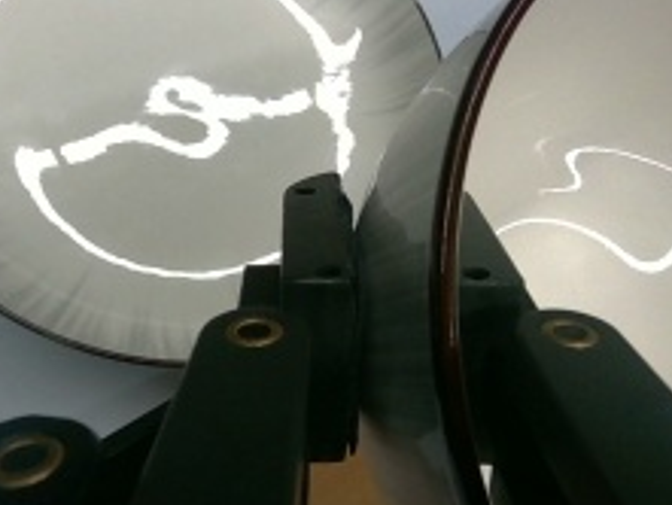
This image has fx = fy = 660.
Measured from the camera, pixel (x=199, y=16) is 23.5cm away.
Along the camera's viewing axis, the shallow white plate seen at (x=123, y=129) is 21.6cm out.
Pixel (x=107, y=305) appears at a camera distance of 18.9cm.
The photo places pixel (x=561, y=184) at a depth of 14.6cm.
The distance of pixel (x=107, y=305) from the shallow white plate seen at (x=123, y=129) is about 6.2cm.
